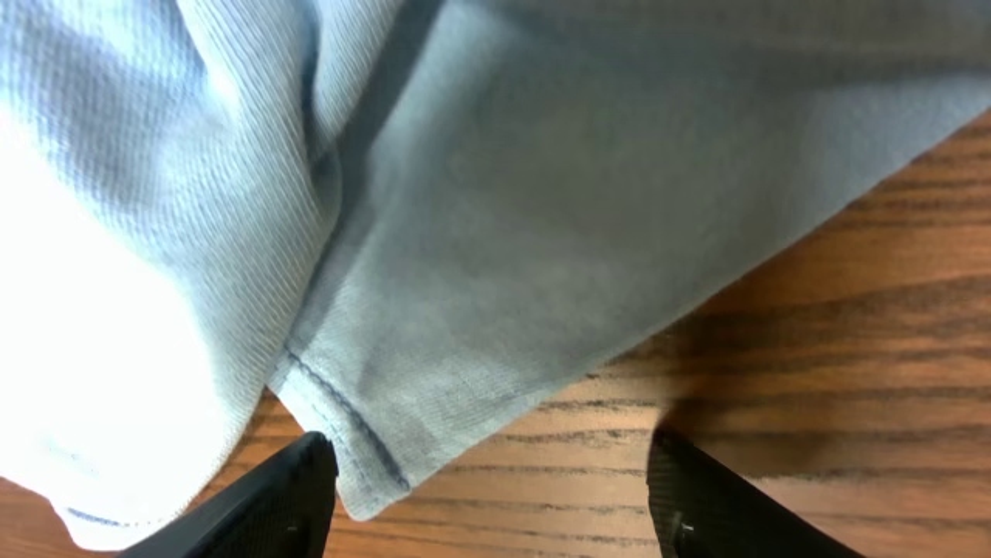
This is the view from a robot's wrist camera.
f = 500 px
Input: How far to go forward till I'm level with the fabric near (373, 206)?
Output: around 0.6 inches
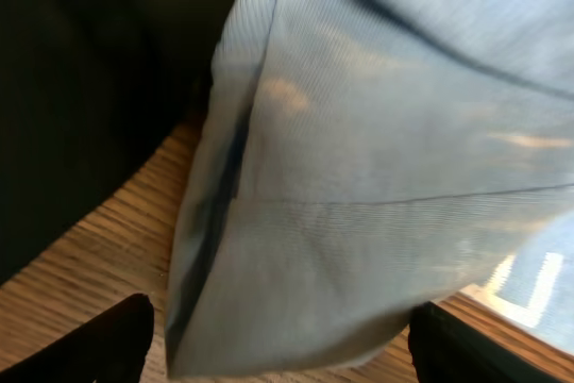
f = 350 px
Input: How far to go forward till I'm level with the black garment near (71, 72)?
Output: around 0.7 inches
